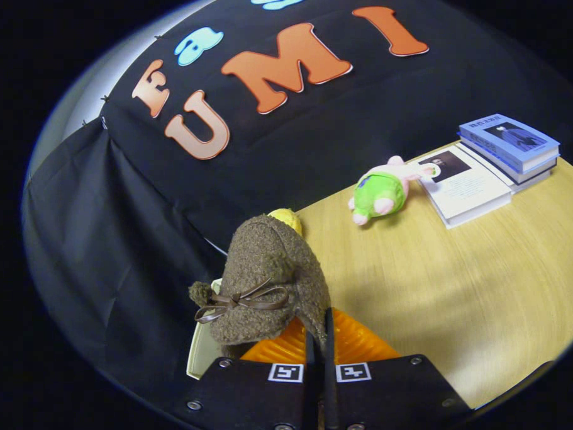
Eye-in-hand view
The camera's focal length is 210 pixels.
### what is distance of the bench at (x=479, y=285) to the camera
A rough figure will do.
0.19 meters

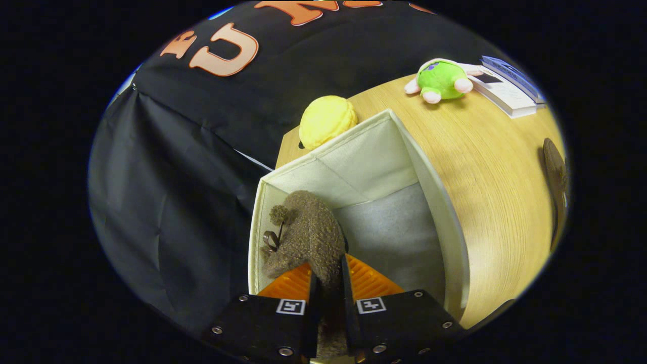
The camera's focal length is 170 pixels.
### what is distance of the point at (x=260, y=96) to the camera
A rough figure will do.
0.54 meters

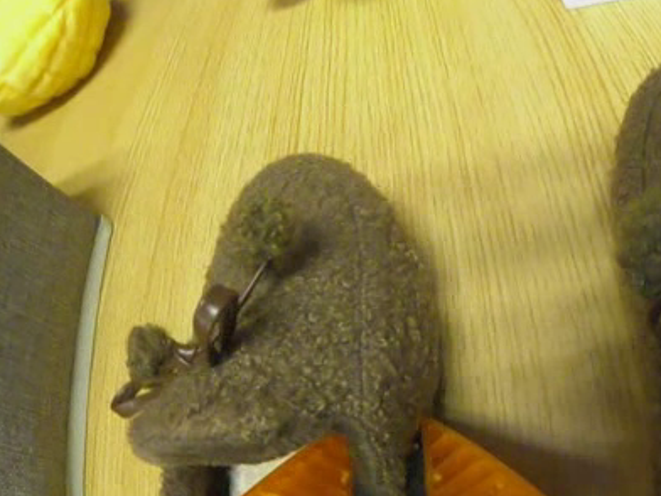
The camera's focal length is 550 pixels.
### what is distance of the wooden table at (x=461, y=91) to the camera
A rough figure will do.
0.24 meters

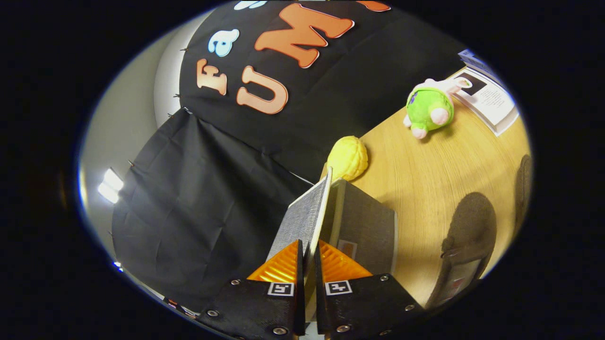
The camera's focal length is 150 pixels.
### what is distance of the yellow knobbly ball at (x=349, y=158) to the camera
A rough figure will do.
0.46 meters

